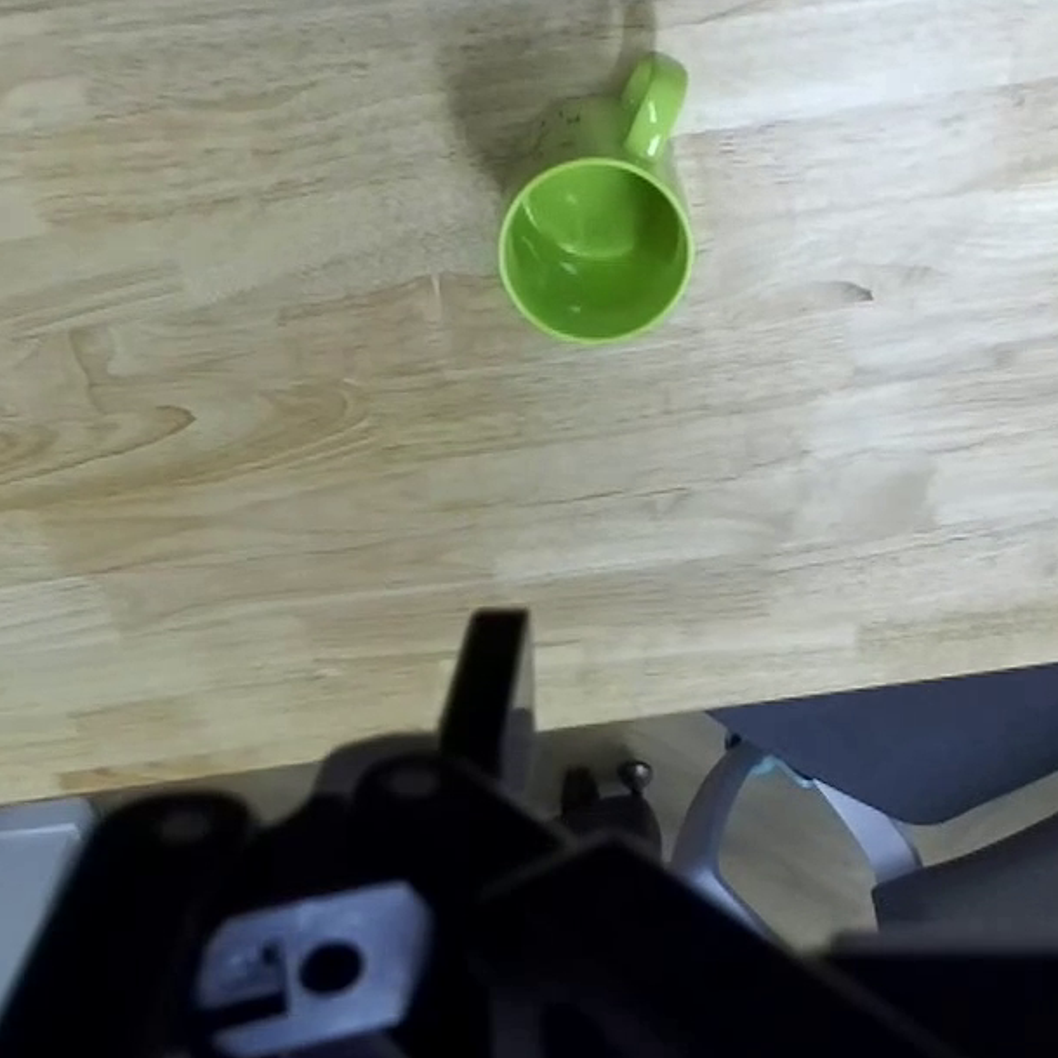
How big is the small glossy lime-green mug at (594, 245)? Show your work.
Physical size ≈ 11.4 cm
Edge pixels: (590, 98), (598, 341)
Apparent size = √((598 − 590)² + (341 − 98)²) = 243 px
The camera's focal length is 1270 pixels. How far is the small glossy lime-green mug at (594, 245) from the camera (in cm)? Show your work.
Distance from the camera = focal length × physical size / apparent size = 1270 × 11.4 / 243 = 59.6 cm
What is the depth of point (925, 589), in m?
0.783
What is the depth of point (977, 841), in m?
1.287
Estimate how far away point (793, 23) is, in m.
0.594
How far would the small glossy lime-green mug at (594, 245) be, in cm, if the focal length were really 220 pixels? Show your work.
Distance from the camera = focal length × physical size / apparent size = 220 × 11.4 / 243 = 10.3 cm
